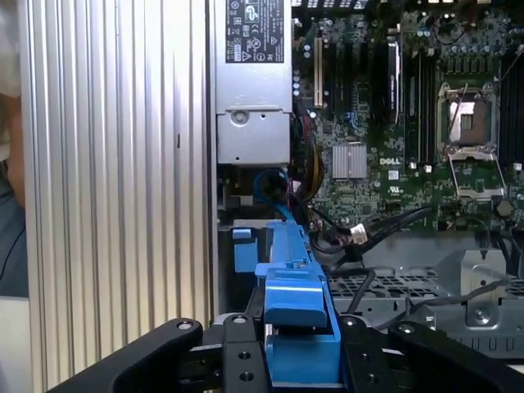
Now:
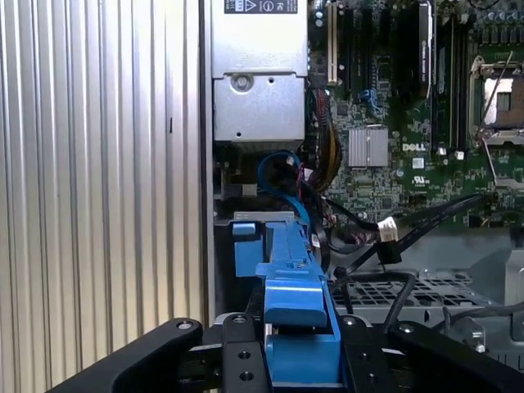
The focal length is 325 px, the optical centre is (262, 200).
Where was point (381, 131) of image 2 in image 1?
[361, 147]
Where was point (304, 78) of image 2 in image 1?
[290, 113]
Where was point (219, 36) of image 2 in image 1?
[221, 81]
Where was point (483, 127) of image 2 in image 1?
[449, 144]
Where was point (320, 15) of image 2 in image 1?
[308, 47]
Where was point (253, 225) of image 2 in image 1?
[249, 230]
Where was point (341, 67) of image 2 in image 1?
[326, 93]
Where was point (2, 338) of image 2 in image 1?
[32, 327]
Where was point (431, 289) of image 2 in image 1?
[403, 284]
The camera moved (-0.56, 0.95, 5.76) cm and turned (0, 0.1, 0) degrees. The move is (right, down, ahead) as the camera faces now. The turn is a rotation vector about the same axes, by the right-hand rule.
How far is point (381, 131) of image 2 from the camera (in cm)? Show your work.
In image 1: (361, 147)
Lens distortion: small
Corrected for the turn = (361, 147) rotated by (0, -0.1, 0) degrees = (360, 147)
Parallax in x = 360 - 381 = -21 px
Pixels from centre = 360 - 262 = 98 px
Depth = (focal length * move right - pixels from centre * move ahead) / parallax = (325 * (-0.56) - 98 * 5.76) / (-21) = (-182 - 564.48) / (-21) = -746.48 / (-21) = 35.5 cm
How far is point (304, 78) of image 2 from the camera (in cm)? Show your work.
In image 1: (290, 113)
Lens distortion: small
Corrected for the turn = (290, 113) rotated by (0, -0.1, 0) degrees = (289, 113)
Parallax in y = 113 - 78 = 35 px
Pixels from centre = 113 - 200 = -87 px
Depth = (focal length * move down - pixels from centre * move ahead) / parallax = (325 * 0.95 - (-87) * 5.76) / 35 = (308.75 - (-501.12)) / 35 = 809.87 / 35 = 23.1 cm
